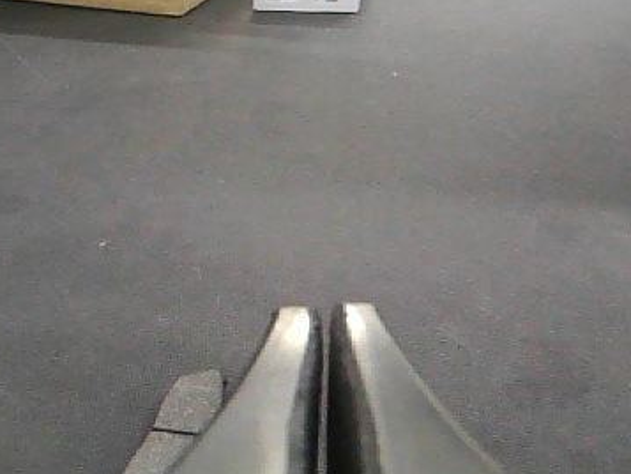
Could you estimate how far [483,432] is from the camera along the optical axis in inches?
18.47

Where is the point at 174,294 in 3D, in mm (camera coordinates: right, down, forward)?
(-92, 37, 577)

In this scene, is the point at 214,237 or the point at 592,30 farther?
the point at 592,30

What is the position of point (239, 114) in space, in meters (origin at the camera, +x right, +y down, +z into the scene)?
(-0.073, -0.118, 0.836)

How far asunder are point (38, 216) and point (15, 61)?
0.372 m

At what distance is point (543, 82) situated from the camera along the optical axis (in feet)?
2.973

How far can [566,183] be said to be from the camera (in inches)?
27.93

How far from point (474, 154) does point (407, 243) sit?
0.536 ft

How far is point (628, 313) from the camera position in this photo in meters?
0.557

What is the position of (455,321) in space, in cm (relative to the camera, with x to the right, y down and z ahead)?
(8.6, 5.2, 55.0)

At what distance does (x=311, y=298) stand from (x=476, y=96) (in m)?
0.388

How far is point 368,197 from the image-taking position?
68.9 centimetres

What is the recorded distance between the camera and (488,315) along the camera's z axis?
0.556 metres

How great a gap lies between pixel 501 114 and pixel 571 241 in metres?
0.238

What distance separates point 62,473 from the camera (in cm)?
44.9

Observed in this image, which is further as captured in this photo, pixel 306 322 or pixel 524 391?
pixel 524 391

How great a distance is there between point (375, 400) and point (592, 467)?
0.385 m

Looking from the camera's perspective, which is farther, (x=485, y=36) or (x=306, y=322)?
(x=485, y=36)

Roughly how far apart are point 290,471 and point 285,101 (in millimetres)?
791

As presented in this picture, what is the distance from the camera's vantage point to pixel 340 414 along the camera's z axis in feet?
0.350

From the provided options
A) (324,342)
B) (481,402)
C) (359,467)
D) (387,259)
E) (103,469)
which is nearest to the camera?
(359,467)

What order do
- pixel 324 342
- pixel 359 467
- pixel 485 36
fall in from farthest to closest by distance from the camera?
pixel 485 36, pixel 324 342, pixel 359 467

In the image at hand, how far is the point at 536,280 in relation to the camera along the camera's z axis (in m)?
0.590
